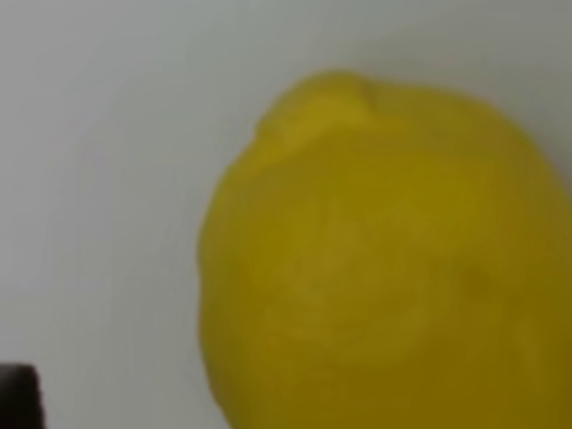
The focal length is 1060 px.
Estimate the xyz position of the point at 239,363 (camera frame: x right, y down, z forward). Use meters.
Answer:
(-0.006, 0.020, 0.144)

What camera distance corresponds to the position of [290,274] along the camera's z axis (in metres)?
0.14

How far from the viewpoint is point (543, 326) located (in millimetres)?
150

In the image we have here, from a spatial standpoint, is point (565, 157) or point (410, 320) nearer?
point (410, 320)

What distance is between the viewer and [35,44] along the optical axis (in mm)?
190

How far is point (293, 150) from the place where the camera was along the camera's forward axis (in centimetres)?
15.7

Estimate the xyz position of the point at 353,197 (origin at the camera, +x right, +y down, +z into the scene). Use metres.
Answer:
(0.009, -0.002, 0.141)

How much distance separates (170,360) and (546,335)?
8.5cm

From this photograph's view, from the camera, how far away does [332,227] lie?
5.48 inches

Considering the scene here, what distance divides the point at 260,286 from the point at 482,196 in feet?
0.11

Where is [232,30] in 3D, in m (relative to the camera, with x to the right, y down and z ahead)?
(-0.009, -0.032, 0.187)

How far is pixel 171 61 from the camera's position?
190 mm

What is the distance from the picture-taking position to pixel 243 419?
0.15 m

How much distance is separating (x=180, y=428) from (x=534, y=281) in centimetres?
9.1

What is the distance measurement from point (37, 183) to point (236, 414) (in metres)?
0.07

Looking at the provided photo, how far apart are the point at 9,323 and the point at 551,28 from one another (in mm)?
115

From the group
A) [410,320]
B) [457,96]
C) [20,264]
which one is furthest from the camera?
[20,264]

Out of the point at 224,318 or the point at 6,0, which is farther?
the point at 6,0

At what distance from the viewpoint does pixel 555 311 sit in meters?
0.15

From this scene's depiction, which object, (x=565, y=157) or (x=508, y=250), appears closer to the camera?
(x=508, y=250)

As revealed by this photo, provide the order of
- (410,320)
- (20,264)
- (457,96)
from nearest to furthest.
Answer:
(410,320), (457,96), (20,264)

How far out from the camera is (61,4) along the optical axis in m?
0.19
